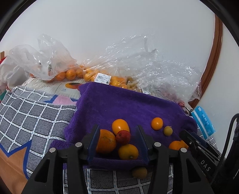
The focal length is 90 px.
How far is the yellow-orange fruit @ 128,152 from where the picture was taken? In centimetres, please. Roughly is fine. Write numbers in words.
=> twelve centimetres
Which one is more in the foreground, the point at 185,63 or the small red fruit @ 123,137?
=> the small red fruit @ 123,137
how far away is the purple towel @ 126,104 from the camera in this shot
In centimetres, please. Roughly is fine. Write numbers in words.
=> twenty-seven centimetres
